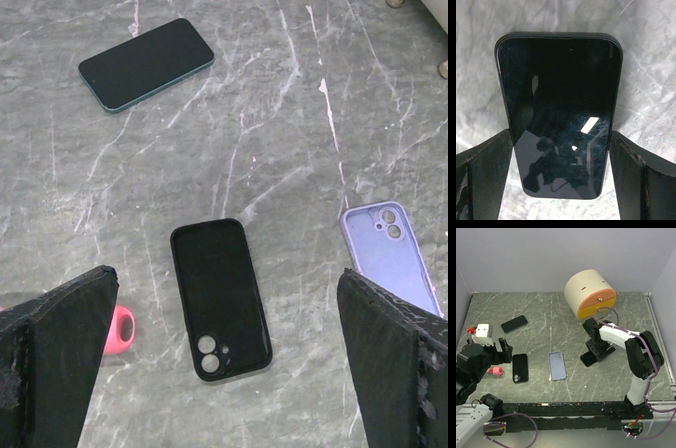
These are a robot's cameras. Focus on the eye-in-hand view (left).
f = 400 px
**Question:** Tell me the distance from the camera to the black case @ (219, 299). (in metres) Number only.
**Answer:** 0.398

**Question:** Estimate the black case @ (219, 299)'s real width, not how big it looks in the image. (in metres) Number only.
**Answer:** 0.076

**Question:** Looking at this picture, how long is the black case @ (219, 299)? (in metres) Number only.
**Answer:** 0.154

